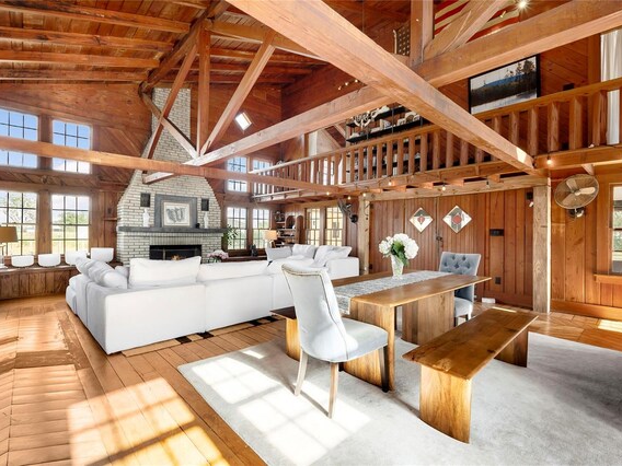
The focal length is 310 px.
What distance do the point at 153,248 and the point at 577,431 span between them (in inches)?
316

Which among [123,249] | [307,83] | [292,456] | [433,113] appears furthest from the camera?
[307,83]

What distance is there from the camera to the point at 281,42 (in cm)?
431

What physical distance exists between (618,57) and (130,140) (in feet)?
32.0

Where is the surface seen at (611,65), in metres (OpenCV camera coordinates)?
(4.70, -2.63, 4.79)

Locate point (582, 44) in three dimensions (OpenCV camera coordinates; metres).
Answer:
(4.56, -3.18, 5.15)

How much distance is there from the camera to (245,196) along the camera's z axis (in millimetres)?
10070

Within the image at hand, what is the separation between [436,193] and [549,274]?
244cm

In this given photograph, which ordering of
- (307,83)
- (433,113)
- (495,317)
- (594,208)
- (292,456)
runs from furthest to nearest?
(307,83) → (594,208) → (495,317) → (433,113) → (292,456)

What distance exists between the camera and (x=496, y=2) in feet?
6.21

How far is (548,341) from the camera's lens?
3.66 meters

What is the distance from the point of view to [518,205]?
214 inches

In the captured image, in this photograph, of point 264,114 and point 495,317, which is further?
point 264,114

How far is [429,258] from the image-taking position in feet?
21.8

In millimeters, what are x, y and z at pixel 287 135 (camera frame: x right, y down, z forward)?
(-271, -1124, 3508)

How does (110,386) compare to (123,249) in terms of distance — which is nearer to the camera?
(110,386)

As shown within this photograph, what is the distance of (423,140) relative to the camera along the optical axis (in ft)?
18.5

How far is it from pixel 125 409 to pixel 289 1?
273 centimetres

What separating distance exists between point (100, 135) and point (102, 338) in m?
6.02

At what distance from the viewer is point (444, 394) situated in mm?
1982

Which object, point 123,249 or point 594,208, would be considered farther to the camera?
point 123,249

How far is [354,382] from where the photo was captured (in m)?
2.65

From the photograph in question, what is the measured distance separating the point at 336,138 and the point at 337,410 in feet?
28.9
